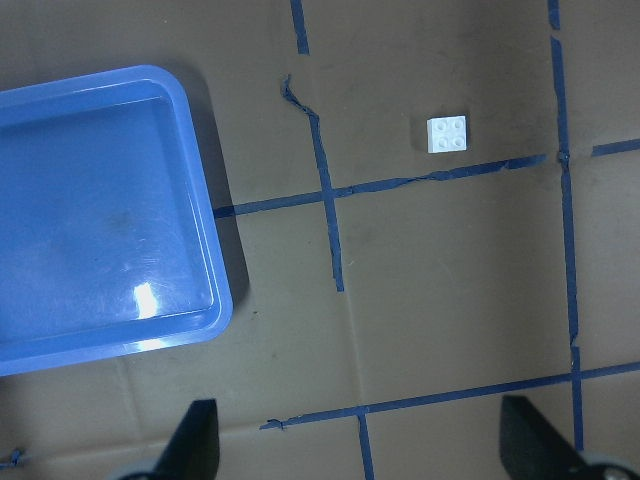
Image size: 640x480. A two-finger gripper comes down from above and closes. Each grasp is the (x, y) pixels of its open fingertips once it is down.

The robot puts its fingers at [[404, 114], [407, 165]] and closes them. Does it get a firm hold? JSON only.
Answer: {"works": false, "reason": "misses"}

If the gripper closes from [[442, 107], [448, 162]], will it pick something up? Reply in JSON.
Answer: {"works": true}

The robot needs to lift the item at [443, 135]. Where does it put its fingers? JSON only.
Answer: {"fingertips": [[416, 138], [472, 132]]}

